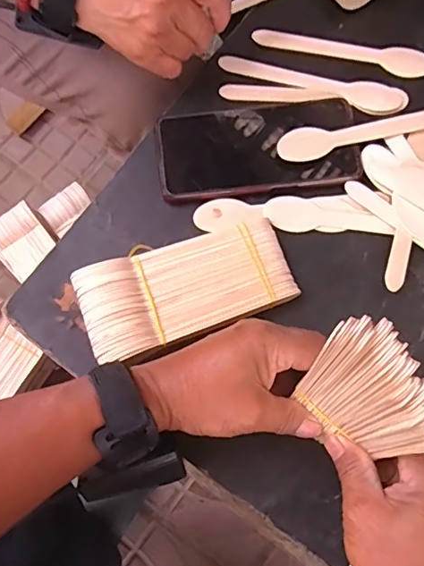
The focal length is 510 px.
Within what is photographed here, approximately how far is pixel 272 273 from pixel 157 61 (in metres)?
0.191

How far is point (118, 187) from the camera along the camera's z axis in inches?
16.91

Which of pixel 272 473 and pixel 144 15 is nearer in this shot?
pixel 272 473

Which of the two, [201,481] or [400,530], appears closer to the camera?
[400,530]

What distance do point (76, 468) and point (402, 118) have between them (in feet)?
1.268

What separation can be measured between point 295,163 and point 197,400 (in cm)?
22.6

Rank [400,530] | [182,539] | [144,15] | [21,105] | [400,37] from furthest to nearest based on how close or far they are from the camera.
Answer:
[21,105], [182,539], [400,37], [144,15], [400,530]

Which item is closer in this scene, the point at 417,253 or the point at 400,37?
the point at 417,253

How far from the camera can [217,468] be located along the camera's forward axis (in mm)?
359

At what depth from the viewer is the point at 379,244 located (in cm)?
41.9

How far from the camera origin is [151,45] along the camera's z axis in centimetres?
40.8

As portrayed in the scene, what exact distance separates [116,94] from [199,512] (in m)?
0.580

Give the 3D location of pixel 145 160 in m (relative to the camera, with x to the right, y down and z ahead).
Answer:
(-0.055, -0.099, 0.435)

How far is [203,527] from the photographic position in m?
0.734

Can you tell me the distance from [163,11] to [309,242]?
20.3 cm

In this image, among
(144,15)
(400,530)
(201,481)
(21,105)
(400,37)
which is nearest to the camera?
(400,530)

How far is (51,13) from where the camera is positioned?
1.368ft

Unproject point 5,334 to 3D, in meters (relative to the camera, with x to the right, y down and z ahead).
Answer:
(-0.283, 0.073, 0.690)

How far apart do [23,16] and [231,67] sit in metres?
0.175

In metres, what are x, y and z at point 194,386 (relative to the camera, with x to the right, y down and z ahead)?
(-0.010, 0.063, 0.300)

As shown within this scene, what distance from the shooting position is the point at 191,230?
420 millimetres

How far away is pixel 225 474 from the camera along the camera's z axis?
1.176 feet

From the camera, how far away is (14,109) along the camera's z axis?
96.2 cm
